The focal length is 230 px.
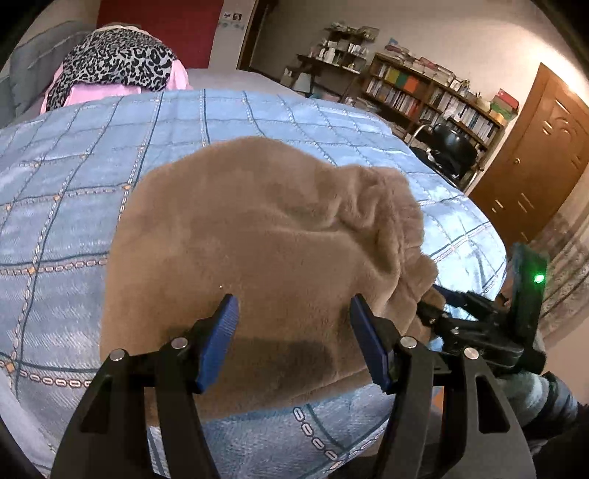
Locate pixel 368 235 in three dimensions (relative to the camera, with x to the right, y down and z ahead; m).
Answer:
(0.058, -0.006, 0.166)

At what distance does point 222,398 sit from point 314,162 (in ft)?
0.613

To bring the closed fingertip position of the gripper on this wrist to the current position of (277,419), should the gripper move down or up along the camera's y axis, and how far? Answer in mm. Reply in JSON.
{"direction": "down", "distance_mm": 105}

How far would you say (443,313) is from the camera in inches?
6.78

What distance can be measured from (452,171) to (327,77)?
2637mm

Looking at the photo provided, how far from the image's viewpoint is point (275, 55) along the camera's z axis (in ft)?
10.870

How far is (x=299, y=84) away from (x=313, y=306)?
383.7 cm

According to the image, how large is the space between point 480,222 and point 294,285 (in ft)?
2.162

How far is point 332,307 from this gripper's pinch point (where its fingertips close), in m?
0.025

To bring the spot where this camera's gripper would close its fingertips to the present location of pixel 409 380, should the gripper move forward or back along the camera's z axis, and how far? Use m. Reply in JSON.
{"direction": "back", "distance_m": 0.078}

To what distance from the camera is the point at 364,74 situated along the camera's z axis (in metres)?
2.114

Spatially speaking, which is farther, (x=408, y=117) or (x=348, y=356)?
(x=408, y=117)

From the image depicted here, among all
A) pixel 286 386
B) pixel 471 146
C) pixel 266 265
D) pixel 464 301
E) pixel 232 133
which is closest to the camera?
pixel 286 386

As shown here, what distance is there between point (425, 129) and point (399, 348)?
7.256ft

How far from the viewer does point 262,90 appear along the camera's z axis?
153.4cm

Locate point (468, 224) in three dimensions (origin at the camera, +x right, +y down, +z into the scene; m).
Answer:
(0.469, -0.049, 0.466)

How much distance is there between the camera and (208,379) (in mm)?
64

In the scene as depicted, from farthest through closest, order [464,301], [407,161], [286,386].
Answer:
[407,161]
[464,301]
[286,386]

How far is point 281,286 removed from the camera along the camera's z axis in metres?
0.133

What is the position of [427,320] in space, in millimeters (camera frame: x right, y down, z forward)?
(128, 74, 178)

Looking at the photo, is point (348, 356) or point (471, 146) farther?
point (471, 146)

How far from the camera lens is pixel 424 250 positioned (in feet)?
1.094

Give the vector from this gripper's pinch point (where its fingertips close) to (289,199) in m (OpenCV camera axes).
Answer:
(-0.001, -0.067, 0.037)

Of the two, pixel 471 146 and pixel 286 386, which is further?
pixel 471 146

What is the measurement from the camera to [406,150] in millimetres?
760

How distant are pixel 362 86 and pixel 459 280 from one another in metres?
2.800

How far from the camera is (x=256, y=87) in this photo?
5.149ft
